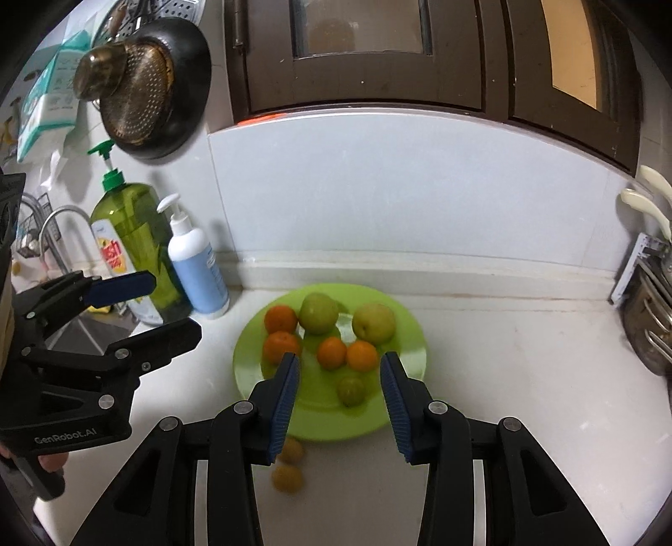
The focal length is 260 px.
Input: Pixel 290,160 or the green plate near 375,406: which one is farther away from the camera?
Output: pixel 290,160
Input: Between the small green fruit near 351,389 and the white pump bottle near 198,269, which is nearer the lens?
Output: the small green fruit
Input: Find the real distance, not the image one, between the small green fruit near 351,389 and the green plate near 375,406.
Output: about 2.9 cm
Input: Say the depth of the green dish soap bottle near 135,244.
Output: about 25.1 cm
